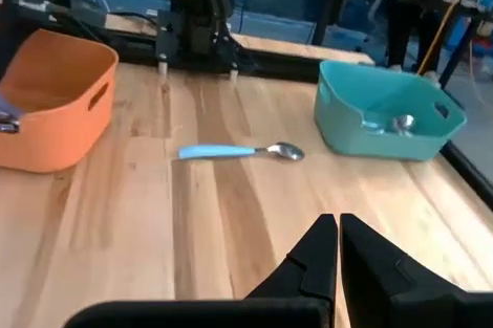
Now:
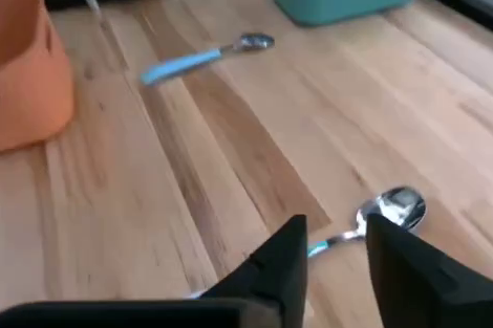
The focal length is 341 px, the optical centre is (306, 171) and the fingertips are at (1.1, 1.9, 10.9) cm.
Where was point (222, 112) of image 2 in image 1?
[236, 206]
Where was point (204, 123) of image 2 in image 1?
[217, 209]
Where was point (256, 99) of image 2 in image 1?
[270, 206]
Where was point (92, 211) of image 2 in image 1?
[87, 265]
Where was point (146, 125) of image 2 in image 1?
[166, 195]
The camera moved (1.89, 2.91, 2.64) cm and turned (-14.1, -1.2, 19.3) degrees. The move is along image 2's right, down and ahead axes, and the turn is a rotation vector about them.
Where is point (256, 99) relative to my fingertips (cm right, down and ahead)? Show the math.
Same point in image 1: (270, 206)
Lens distortion: small
Without the rotation = (270, 206) rotated by (14.1, 1.2, -19.3) degrees = (277, 132)
Disparity in y = 132 - 99 = 33 px
Pixels from centre = 132 - 171 = -39 px
Depth = (focal length * move down - pixels from centre * move ahead) / disparity = (341 * 2.91 - (-39) * 2.64) / 33 = (992.31 - (-102.96)) / 33 = 1095.27 / 33 = 33.2 cm
Right of the camera = (x - centre x) * depth / focal length = (256 - 306) * 33.2 / 341 = -4.9 cm
Down from the camera = (y - centre y) * depth / focal length = (99 - 171) * 33.2 / 341 = -7.0 cm
From the fingertips = (right, down, depth) - fingertips = (-4.9, -7.0, 33.2) - (1.1, 1.9, 10.9) = (-6.0, -8.9, 22.3) cm
Between the fingers? no
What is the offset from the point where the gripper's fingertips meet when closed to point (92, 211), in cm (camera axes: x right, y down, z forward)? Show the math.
Same point in image 1: (87, 265)
Lens distortion: small
Without the rotation = (87, 265) rotated by (14.1, 1.2, -19.3) degrees = (136, 240)
Disparity in x = 136 - 92 = 44 px
Pixels from centre = 136 - 306 = -170 px
Depth = (focal length * move right - pixels from centre * move ahead) / disparity = (341 * 1.89 - (-170) * 2.64) / 44 = (644.49 - (-448.8)) / 44 = 1093.29 / 44 = 24.8 cm
Right of the camera = (x - centre x) * depth / focal length = (92 - 306) * 24.8 / 341 = -15.6 cm
Down from the camera = (y - centre y) * depth / focal length = (211 - 171) * 24.8 / 341 = 2.9 cm
From the fingertips = (right, down, depth) - fingertips = (-15.6, 2.9, 24.8) - (1.1, 1.9, 10.9) = (-16.7, 1.0, 13.9) cm
Between the fingers? no
